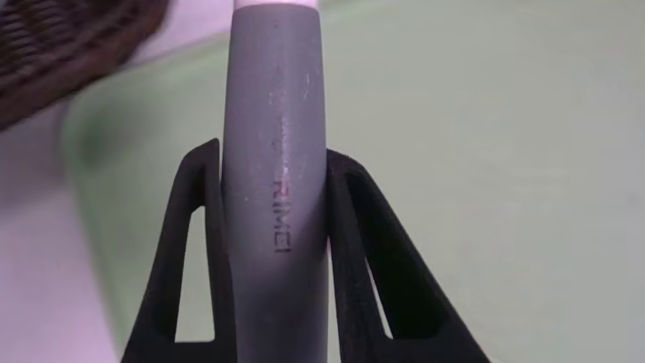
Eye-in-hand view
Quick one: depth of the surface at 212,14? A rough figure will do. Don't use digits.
three hundred twenty-five millimetres
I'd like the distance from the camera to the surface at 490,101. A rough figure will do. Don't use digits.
three hundred seventeen millimetres
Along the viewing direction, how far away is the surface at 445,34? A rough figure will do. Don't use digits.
three hundred twenty-two millimetres
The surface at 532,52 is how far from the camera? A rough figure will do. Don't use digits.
three hundred twenty-one millimetres
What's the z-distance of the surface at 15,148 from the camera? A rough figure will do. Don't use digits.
three hundred twelve millimetres
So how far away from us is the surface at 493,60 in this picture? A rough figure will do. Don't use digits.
three hundred twenty millimetres
